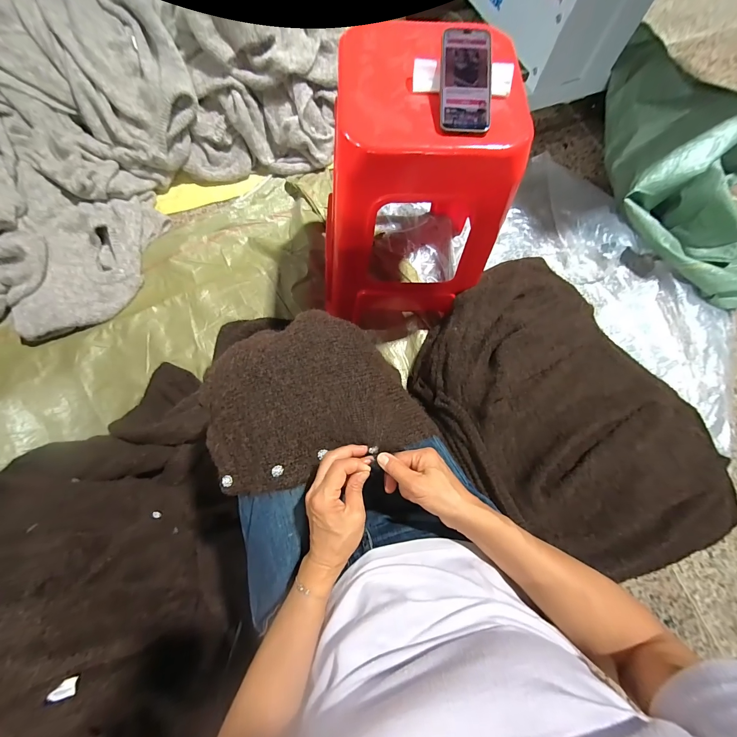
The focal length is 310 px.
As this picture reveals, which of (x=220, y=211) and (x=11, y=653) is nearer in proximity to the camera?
(x=11, y=653)

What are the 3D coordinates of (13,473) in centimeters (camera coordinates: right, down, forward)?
(-65.3, 19.3, 57.9)

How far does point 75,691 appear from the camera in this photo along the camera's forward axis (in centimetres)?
43.4

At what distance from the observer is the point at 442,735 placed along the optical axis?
19.7cm

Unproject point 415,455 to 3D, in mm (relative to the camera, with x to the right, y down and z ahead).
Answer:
(59, 109, 394)

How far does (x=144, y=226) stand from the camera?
97.5 centimetres

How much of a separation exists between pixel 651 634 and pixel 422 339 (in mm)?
684

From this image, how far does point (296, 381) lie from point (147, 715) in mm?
543

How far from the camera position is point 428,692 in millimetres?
220

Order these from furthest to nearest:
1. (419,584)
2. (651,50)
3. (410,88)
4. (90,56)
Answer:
1. (651,50)
2. (90,56)
3. (410,88)
4. (419,584)

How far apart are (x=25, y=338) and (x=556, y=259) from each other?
155.9cm

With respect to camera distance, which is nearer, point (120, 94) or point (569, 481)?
point (569, 481)

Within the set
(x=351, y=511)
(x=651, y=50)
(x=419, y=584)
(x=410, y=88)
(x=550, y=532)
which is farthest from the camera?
(x=651, y=50)

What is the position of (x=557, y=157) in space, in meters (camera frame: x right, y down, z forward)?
(0.704, -0.788, 1.172)

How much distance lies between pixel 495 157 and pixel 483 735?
0.637 meters

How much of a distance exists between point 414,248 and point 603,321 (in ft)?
2.049

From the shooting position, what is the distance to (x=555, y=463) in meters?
0.720

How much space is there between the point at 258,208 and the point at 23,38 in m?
0.729

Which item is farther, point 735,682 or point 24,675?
point 24,675

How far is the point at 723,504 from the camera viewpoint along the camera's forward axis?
73.3cm

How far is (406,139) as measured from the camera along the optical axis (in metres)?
0.471

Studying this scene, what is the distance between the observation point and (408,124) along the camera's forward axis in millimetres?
469

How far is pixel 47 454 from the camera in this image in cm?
65.1
